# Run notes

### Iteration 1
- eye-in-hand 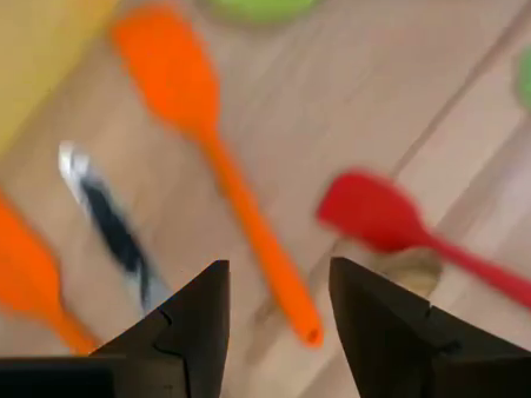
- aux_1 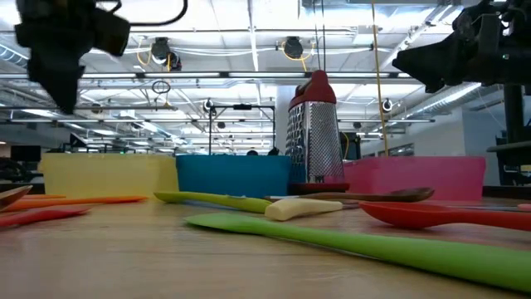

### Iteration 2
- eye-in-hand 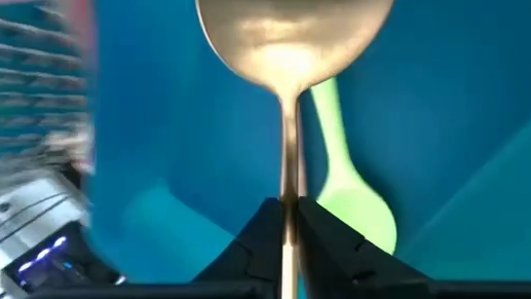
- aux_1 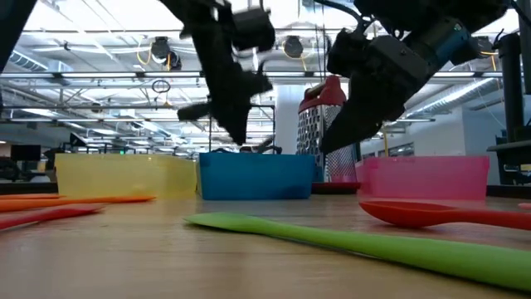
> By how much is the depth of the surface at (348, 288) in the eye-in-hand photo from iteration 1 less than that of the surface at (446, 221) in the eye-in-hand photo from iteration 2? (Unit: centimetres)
8.2 centimetres
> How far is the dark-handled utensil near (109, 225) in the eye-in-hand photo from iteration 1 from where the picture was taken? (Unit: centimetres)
19.1 centimetres
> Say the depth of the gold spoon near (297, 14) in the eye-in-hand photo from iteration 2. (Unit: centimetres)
10.3 centimetres
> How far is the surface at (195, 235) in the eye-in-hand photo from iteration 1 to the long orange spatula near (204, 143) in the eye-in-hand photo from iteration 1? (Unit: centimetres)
5.0 centimetres
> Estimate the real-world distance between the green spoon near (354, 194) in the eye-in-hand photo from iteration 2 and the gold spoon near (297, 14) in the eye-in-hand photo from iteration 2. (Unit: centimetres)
10.9 centimetres
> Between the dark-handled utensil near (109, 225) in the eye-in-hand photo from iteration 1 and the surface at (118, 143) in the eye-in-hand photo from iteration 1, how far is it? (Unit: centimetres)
4.2 centimetres
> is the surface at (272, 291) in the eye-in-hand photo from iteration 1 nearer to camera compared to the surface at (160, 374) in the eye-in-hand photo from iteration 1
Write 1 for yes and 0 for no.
0
